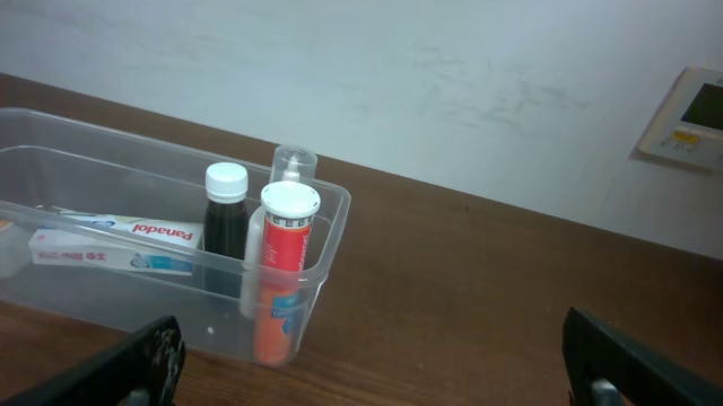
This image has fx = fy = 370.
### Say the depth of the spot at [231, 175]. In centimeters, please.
27.0 centimeters

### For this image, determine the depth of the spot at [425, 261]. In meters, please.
0.429 meters

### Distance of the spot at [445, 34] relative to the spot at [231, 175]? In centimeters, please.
39.5 centimeters

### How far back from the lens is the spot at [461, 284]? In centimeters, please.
40.5 centimeters

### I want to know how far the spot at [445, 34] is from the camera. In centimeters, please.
51.8 centimeters

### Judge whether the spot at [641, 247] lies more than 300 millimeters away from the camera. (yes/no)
yes

